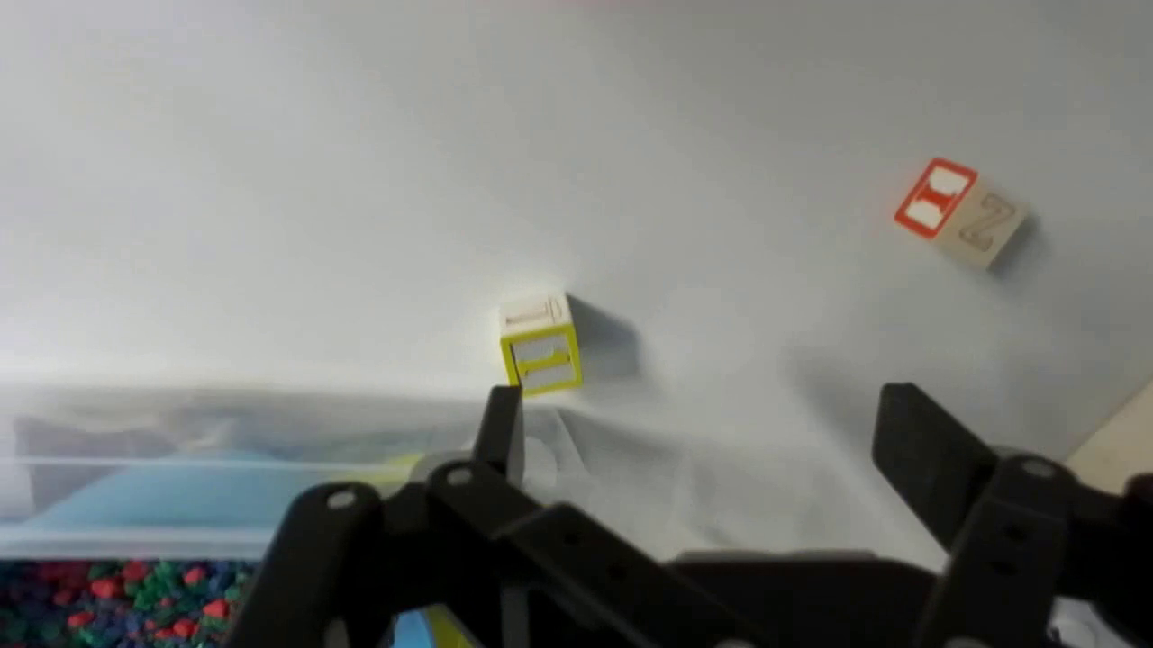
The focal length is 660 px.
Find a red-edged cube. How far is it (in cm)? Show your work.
Pixel: (959, 212)
Opposite edges: (914, 182), (1008, 246)
Size in pixels = √((1008 − 914)² + (246 − 182)²) = 114 px
True size ≈ 4.5 cm
Depth = focal length × true size ÷ size in pixels = 660 × 4.5 ÷ 114 = 26.1 cm
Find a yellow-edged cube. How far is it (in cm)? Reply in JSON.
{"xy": [542, 345], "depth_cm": 26.3}
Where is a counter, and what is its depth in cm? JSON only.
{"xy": [359, 207], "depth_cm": 26.0}
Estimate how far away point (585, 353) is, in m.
0.300
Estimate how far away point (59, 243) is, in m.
0.251
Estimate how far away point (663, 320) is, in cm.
29.8
